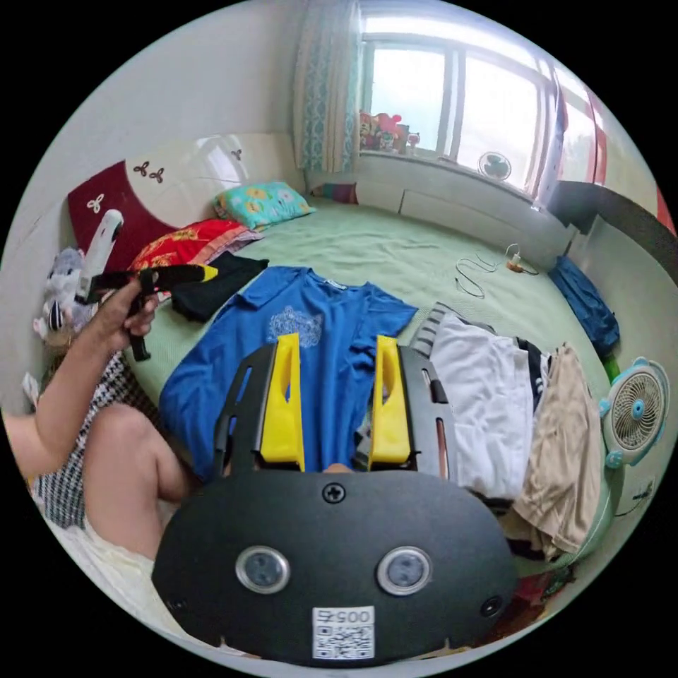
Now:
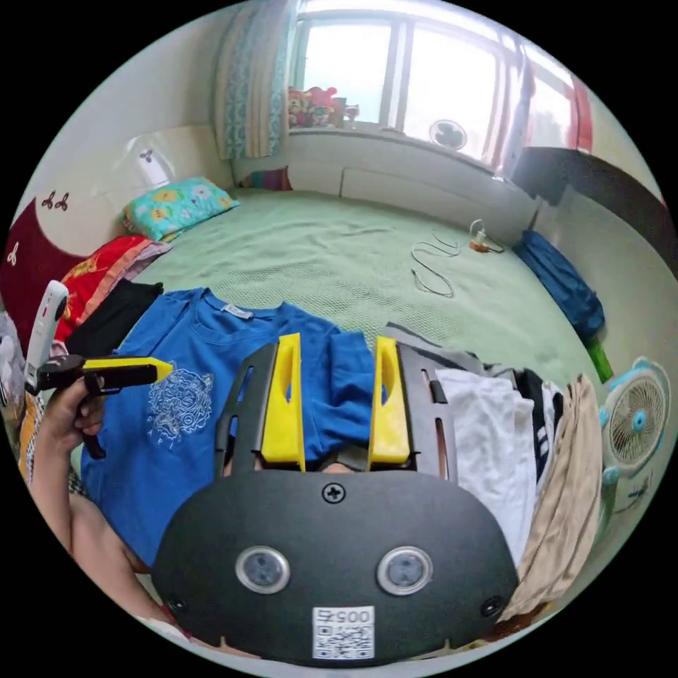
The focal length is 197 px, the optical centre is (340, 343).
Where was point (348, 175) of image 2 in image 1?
[407, 196]
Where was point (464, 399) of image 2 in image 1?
[479, 339]
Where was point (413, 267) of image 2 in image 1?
[456, 276]
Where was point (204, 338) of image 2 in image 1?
[314, 296]
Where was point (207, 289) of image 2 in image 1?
[311, 269]
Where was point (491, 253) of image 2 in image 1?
[525, 273]
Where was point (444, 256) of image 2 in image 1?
[482, 271]
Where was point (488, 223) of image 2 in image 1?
[526, 248]
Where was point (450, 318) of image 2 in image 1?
[479, 311]
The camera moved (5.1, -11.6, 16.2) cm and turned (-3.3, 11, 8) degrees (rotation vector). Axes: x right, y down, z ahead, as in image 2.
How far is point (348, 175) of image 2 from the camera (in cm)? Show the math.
In image 1: (407, 196)
Lens distortion: too large to triangulate
Depth ≈ 89.4 cm
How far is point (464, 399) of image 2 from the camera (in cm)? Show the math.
In image 1: (479, 339)
Lens distortion: too large to triangulate
Depth ≈ 18.1 cm
